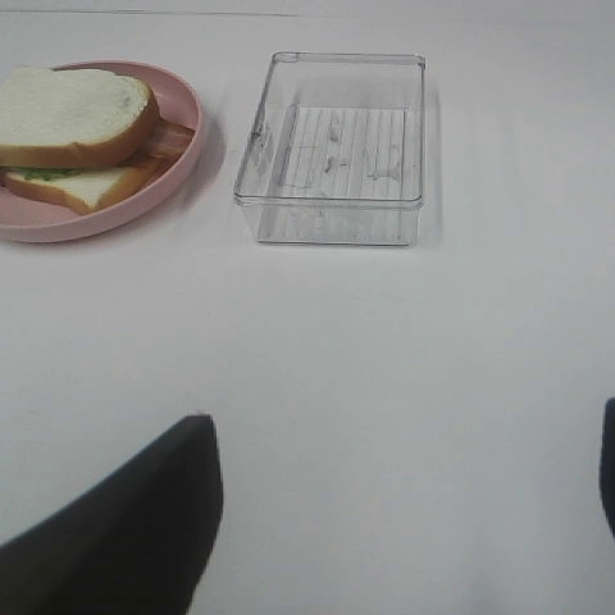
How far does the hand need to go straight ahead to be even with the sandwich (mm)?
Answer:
386 millimetres
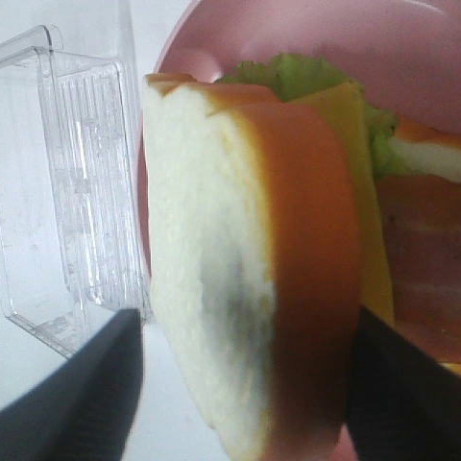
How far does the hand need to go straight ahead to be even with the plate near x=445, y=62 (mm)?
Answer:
54 millimetres
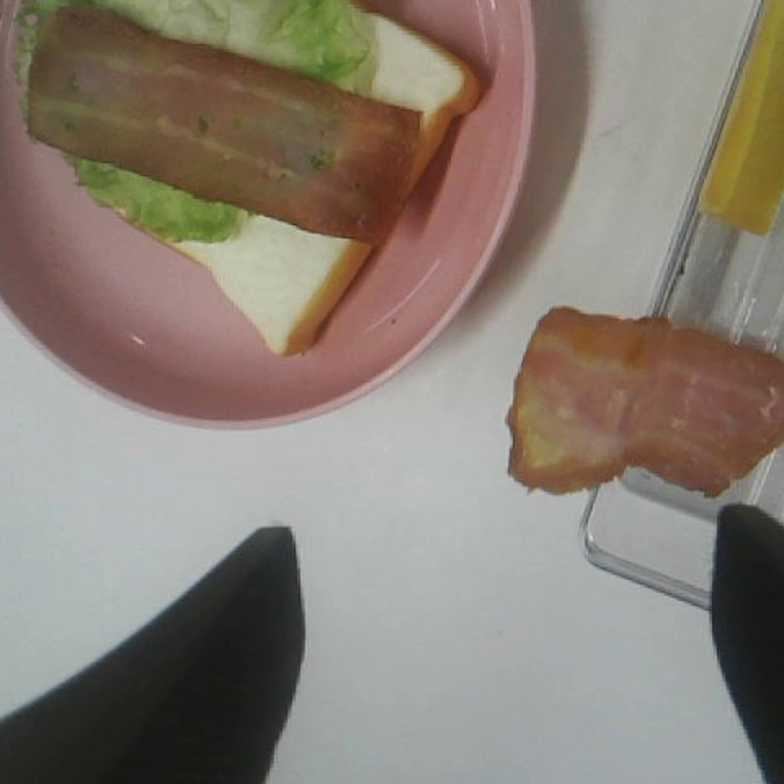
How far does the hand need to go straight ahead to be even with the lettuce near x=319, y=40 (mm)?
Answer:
161 millimetres
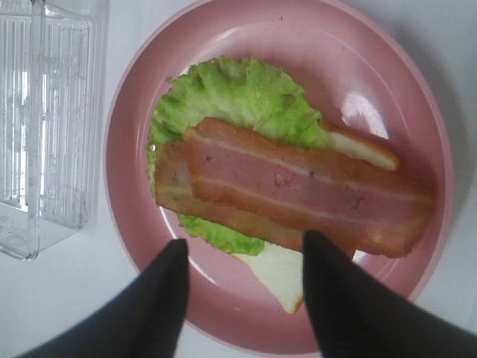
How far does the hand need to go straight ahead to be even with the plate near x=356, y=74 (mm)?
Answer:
99 millimetres
